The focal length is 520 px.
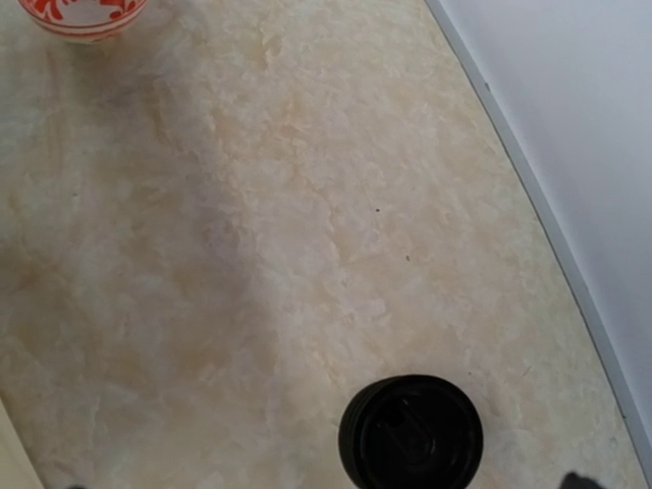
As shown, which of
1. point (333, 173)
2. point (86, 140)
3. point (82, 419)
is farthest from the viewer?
point (333, 173)

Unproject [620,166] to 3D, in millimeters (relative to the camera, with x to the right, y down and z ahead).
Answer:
(274, -72, 434)

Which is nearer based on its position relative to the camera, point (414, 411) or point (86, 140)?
point (414, 411)

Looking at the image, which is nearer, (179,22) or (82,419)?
(82,419)

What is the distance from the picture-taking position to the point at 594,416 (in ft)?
1.427

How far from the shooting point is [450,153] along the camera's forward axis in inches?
19.25

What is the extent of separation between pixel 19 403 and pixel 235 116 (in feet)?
0.923

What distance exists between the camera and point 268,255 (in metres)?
0.401

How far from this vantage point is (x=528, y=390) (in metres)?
0.425

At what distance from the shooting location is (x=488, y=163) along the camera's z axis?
498 millimetres

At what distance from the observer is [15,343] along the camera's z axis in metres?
0.326

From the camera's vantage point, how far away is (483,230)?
18.43 inches

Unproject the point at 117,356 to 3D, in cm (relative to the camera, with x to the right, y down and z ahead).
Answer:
(-14.2, 7.7, 34.4)

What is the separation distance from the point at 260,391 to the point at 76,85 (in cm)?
29.3

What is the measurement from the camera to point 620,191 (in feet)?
1.444

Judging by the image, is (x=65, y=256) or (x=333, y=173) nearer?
(x=65, y=256)

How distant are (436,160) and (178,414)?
317 millimetres

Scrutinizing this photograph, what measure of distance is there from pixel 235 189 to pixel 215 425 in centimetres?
18.2

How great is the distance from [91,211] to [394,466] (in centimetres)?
28.5

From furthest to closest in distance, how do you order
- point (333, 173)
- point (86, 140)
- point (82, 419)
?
point (333, 173) > point (86, 140) > point (82, 419)

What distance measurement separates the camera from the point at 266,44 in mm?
473

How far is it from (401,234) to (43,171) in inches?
11.67

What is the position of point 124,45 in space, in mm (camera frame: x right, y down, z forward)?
(-175, -178, 431)
